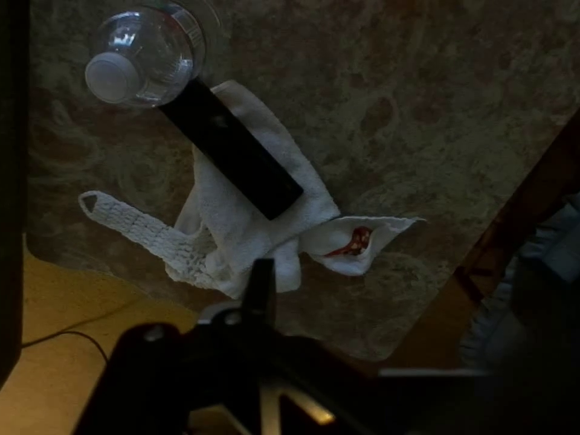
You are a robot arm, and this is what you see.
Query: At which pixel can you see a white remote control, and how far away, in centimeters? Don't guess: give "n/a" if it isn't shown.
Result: n/a
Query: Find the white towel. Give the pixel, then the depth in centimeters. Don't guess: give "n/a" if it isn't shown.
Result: (243, 236), 46 cm
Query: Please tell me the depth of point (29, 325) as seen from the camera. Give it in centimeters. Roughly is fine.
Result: 148 cm.
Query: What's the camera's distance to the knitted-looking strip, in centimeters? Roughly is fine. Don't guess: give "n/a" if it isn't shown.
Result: 54 cm.
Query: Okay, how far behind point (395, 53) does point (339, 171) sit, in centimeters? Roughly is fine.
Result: 7 cm.
